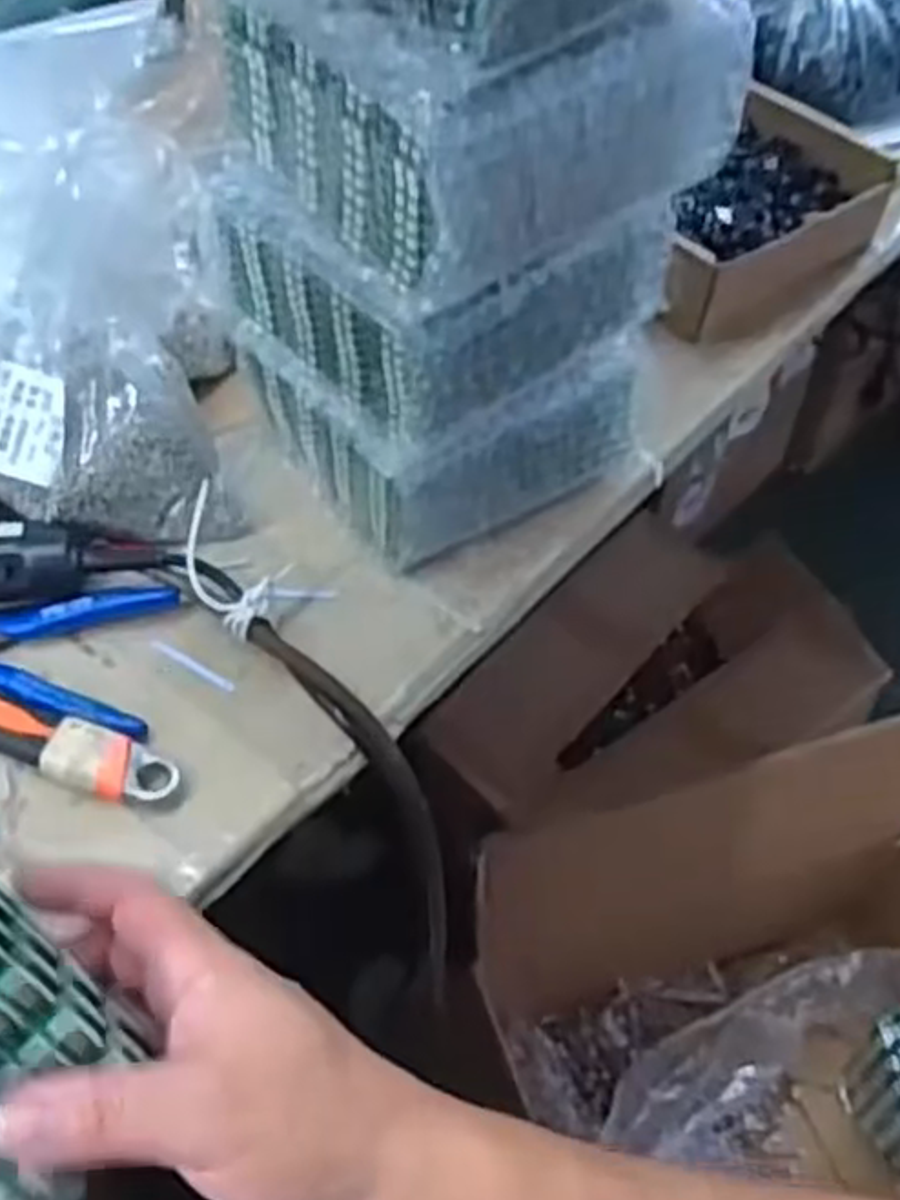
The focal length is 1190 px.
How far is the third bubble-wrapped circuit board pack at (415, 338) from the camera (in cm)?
55.0
